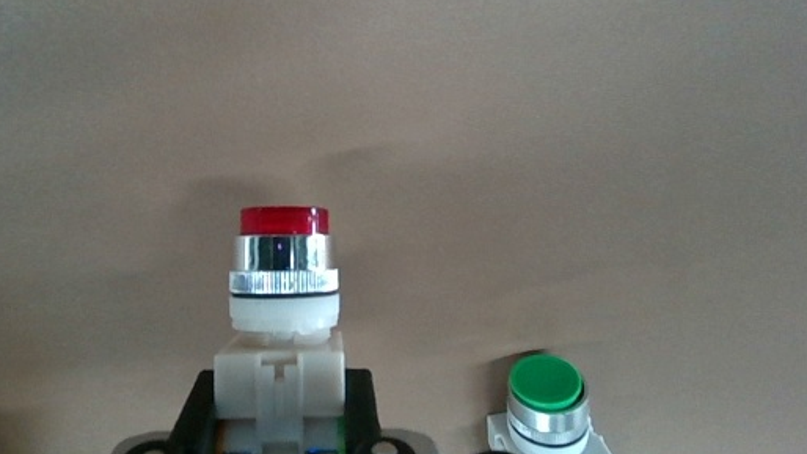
Range to the red button seen at (284, 219)? Around 148 millimeters.
Edge to edge, how wide is the green-capped button seen at (547, 384)? 23 millimeters wide.
Between the red button seen at (284, 219) and the green-capped button seen at (547, 384), what's the distance? Somewhere around 124 millimeters.
Checking: how far is the green-capped button seen at (547, 384) from my camera right now? Around 210 millimeters.
